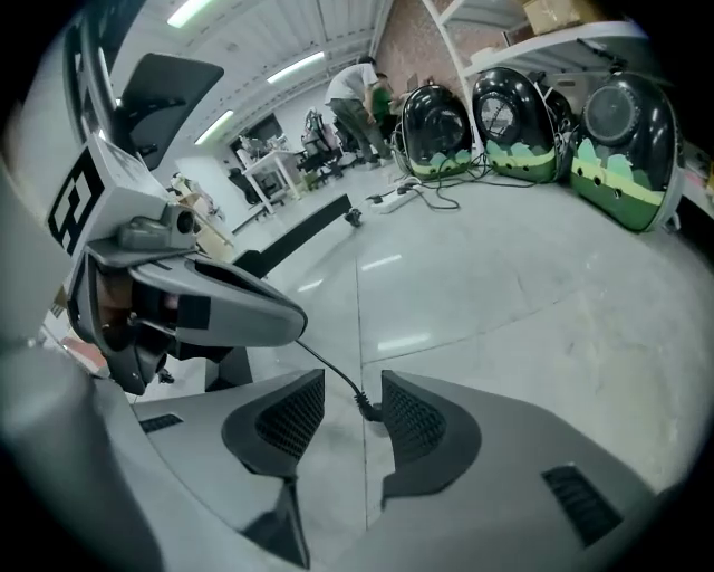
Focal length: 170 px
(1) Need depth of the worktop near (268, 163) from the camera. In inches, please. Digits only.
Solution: 77.3
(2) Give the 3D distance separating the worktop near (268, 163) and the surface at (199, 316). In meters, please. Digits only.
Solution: 2.823
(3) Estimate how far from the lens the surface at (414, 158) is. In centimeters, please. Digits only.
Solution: 62.6
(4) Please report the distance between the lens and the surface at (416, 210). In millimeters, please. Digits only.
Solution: 498
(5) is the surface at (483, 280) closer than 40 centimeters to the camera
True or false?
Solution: true
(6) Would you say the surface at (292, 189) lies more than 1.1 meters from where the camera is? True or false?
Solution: true
